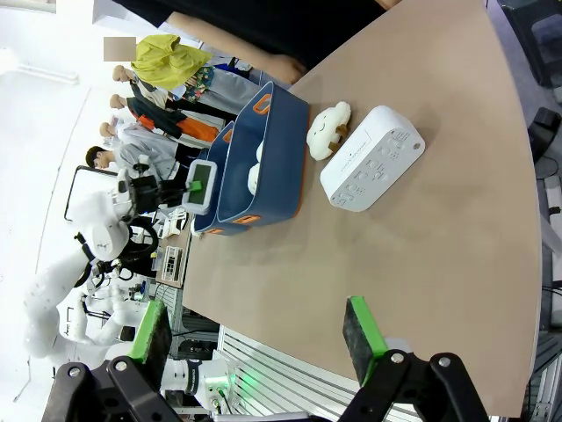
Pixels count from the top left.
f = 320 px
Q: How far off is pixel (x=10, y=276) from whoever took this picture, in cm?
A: 384.5 cm.
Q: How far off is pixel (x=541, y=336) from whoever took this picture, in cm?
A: 81.8 cm.
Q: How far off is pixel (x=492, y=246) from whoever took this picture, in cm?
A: 25.8 cm.
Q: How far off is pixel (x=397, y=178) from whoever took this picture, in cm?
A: 38.2 cm.
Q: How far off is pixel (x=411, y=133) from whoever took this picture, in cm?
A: 33.0 cm.
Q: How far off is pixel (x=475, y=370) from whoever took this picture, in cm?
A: 23.7 cm.
